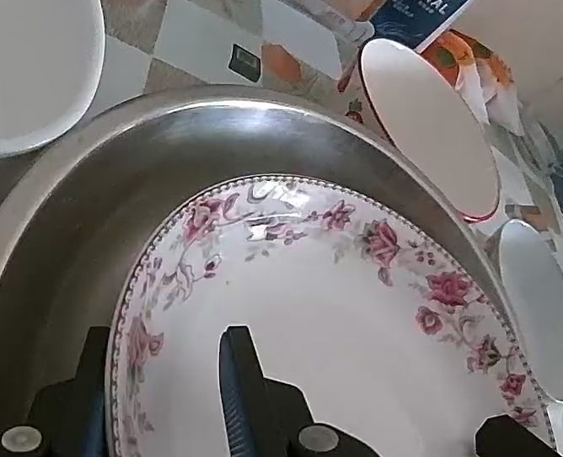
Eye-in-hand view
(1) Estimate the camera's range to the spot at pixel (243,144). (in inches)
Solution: roughly 7.1in
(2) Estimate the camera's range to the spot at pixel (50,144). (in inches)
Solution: roughly 4.9in
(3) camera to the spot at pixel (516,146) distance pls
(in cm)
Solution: roughly 53.7cm
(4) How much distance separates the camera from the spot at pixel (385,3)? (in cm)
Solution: roughly 35.2cm
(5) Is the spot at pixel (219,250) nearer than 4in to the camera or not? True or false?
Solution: false
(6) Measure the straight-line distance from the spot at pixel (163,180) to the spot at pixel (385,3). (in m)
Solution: roughly 0.274m
